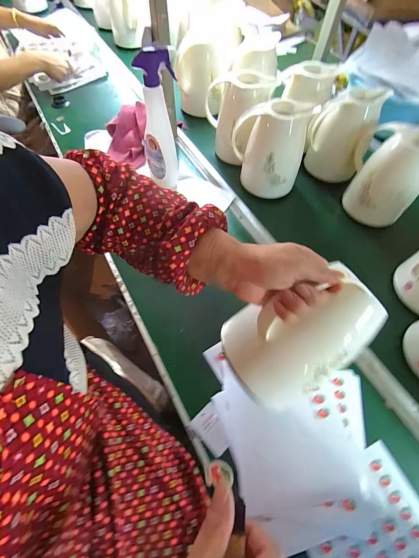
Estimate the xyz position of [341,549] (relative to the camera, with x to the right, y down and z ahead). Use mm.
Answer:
(191, 391, 383)

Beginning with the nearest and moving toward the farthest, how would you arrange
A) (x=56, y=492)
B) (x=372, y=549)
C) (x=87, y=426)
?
1. (x=56, y=492)
2. (x=87, y=426)
3. (x=372, y=549)

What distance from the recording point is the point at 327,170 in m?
0.75

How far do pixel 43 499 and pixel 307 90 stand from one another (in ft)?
3.15

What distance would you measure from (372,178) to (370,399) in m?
0.48

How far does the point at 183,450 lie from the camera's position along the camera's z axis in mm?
385

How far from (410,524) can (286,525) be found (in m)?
0.19

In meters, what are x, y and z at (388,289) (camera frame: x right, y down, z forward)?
(0.423, 0.025, 0.626)

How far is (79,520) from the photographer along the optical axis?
0.30 metres

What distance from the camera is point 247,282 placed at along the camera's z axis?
0.942ft

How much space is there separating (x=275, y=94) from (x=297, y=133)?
5.42 inches

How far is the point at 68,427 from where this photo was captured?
22.6 cm

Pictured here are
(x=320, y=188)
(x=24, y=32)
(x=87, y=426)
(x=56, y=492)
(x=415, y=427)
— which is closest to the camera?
(x=56, y=492)

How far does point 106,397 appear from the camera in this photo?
1.203 ft

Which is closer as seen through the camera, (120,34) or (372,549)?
(372,549)

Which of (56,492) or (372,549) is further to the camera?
(372,549)

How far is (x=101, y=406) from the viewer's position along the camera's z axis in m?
0.36

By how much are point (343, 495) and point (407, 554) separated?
0.346ft

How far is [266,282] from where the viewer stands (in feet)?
0.92

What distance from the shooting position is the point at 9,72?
35.55 inches

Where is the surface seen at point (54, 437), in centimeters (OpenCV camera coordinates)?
(-12.3, 12.6, 21.0)

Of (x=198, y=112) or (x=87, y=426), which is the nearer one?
(x=87, y=426)

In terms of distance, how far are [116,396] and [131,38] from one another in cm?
147.3
